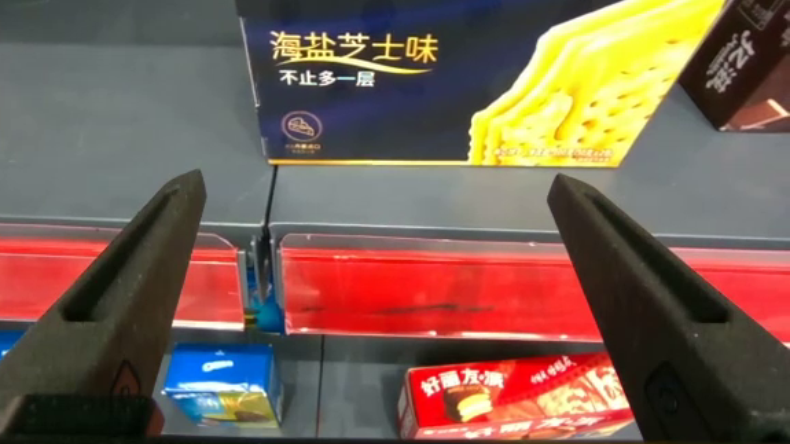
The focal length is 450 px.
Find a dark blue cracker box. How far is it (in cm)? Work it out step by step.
Location: (488, 57)
Opposite edges: (247, 60), (689, 60)
Size in the image = 689 - 247 = 442 px
True size ≈ 16.3 cm
Depth = focal length × true size / size in the image = 450 × 16.3 / 442 = 16.6 cm
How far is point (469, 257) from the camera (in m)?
0.180
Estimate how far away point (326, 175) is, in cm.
20.5
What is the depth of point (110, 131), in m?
0.223
